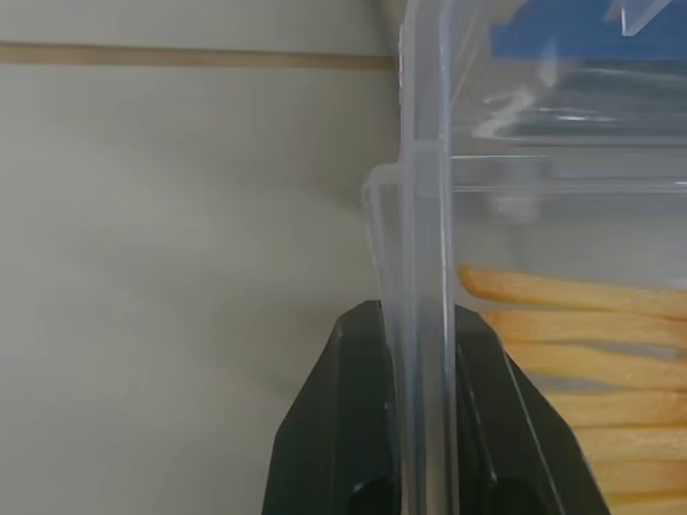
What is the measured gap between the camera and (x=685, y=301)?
4.89 inches

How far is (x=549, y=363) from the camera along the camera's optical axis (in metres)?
0.113

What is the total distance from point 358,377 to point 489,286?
0.198 ft

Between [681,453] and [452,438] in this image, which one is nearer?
[452,438]

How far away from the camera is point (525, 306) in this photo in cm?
12.0

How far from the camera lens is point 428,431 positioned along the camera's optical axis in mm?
72

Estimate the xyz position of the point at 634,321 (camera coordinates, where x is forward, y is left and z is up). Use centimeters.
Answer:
(11.9, -6.9, -1.5)

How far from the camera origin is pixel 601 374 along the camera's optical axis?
114 millimetres

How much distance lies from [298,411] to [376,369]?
12 mm

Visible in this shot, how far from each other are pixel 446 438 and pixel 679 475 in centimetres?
7.6

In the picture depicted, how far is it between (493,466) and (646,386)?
7.7 cm

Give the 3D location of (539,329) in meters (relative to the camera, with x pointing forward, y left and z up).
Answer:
(0.115, -0.044, -0.016)

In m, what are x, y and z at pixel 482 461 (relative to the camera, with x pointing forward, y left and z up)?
(0.060, -0.016, -0.024)

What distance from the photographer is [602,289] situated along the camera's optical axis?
0.120 metres

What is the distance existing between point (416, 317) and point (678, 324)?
0.084 metres

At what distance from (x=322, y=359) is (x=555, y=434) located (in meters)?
0.032

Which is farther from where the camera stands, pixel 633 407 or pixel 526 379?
pixel 633 407

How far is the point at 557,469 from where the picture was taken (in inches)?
2.33

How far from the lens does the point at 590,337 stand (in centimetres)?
11.6

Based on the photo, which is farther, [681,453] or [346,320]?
[681,453]

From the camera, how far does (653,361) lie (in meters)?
0.117
